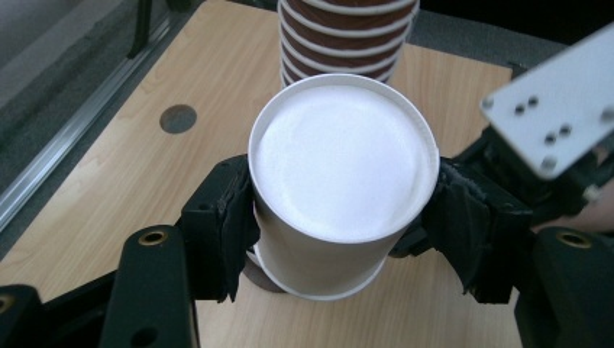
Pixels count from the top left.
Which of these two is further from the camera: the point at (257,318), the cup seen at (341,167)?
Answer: the point at (257,318)
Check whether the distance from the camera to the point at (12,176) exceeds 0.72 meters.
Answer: yes
